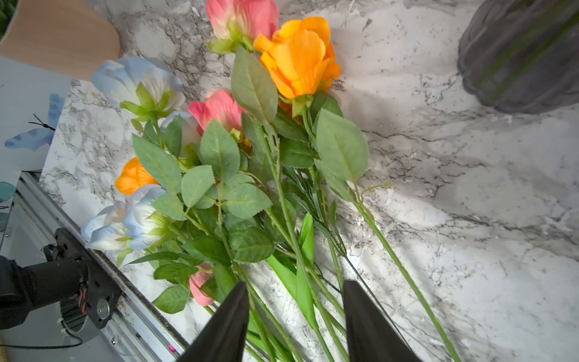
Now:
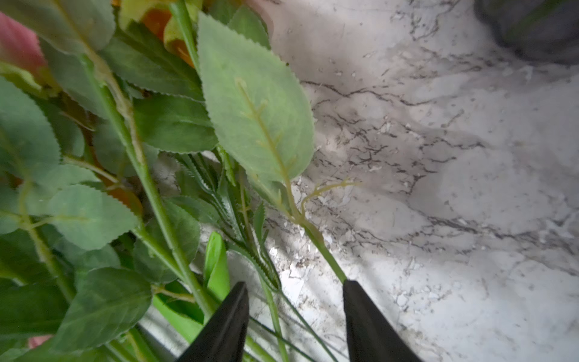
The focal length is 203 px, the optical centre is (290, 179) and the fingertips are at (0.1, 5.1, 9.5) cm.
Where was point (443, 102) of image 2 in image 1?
[451, 139]
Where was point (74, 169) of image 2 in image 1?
[243, 176]
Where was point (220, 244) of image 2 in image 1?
[311, 221]
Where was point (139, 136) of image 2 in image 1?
[278, 159]
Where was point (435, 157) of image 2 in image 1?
[450, 173]
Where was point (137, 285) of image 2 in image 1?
[267, 239]
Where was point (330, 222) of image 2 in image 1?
[378, 216]
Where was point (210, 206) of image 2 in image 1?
[303, 201]
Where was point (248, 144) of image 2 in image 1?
[334, 161]
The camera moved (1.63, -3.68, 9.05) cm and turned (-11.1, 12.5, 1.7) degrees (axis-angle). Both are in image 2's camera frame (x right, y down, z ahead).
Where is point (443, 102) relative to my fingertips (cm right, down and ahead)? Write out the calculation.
In image 1: (451, 139)
Lens distortion: small
Without the rotation = (451, 139) rotated by (11.1, -12.5, -1.7) degrees = (393, 100)
Parallax in x = 393 - 443 = -50 px
Pixels from centre = 393 - 290 = 103 px
Depth = (focal length · move right - pixels from centre · move ahead) / parallax = (203 · 1.63 - 103 · 9.05) / (-50) = (330.89 - 932.15) / (-50) = -601.26 / (-50) = 12.0 cm
Right of the camera ≈ 9.1 cm
Down from the camera ≈ -4.3 cm
From the fingertips = (right, down, depth) - fingertips = (9.1, -4.3, 12.0) - (0.1, 5.1, 9.5) = (9.0, -9.4, 2.5) cm
Between the fingers? no
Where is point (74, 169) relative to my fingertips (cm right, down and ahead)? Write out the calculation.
In image 1: (243, 176)
Lens distortion: small
Without the rotation = (243, 176) rotated by (11.1, -12.5, -1.7) degrees = (190, 136)
Parallax in x = 190 - 74 = 116 px
Pixels from centre = 190 - 290 = -100 px
Depth = (focal length · move right - pixels from centre · move ahead) / parallax = (203 · 1.63 - (-100) · 9.05) / 116 = (330.89 - (-905)) / 116 = 1235.89 / 116 = 10.7 cm
Right of the camera = (x - centre x) · depth / focal length = (74 - 290) · 10.7 / 203 = -11.4 cm
Down from the camera = (y - centre y) · depth / focal length = (169 - 179) · 10.7 / 203 = -0.5 cm
From the fingertips = (right, down, depth) - fingertips = (-11.4, -0.5, 10.7) - (0.1, 5.1, 9.5) = (-11.5, -5.6, 1.2) cm
Between the fingers? no
